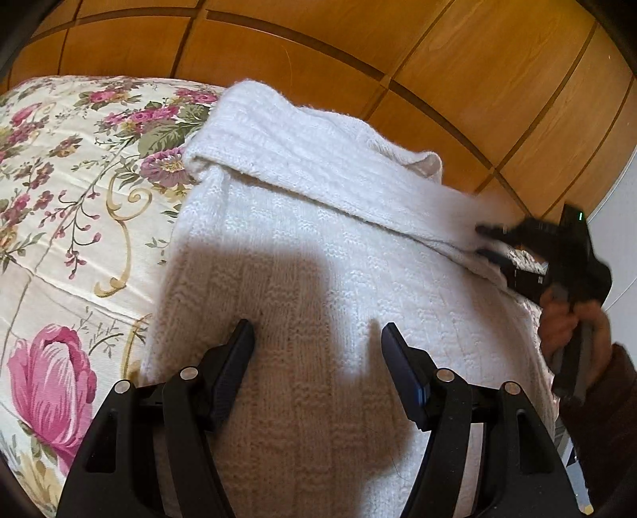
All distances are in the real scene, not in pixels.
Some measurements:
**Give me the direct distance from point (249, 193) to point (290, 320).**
9.3 centimetres.

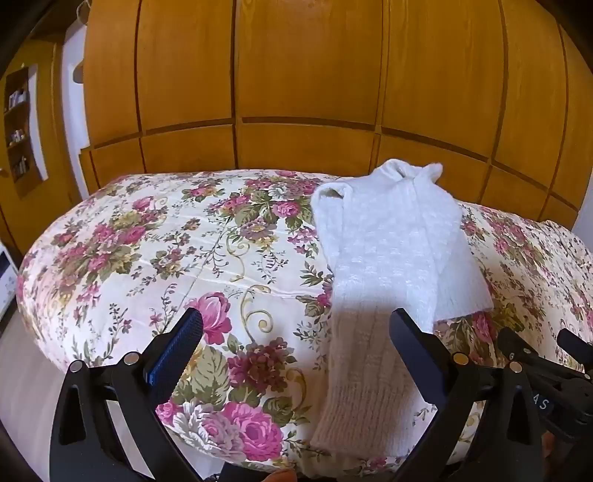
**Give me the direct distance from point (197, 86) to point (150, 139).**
26.2 centimetres.

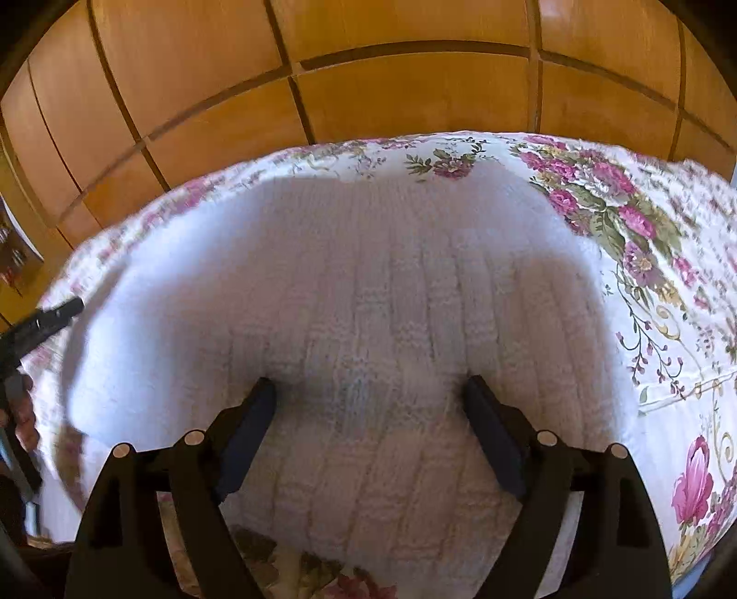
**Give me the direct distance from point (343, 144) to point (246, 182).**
15.6 centimetres.

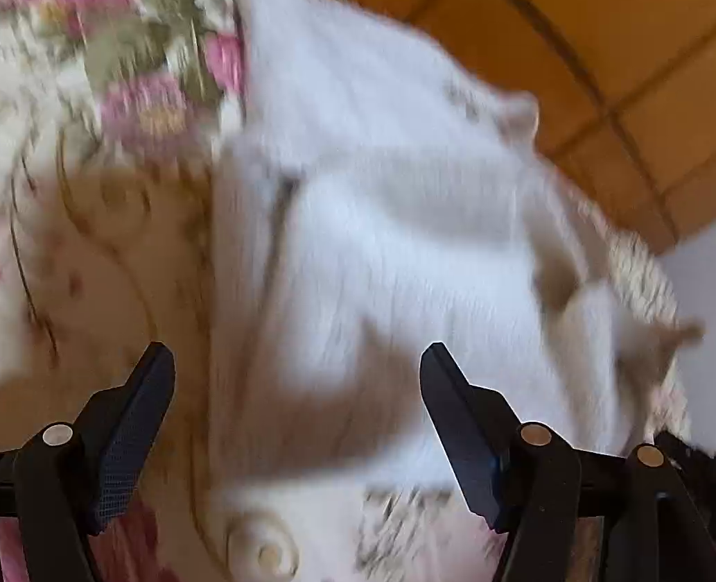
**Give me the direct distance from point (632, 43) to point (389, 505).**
67.8 centimetres.

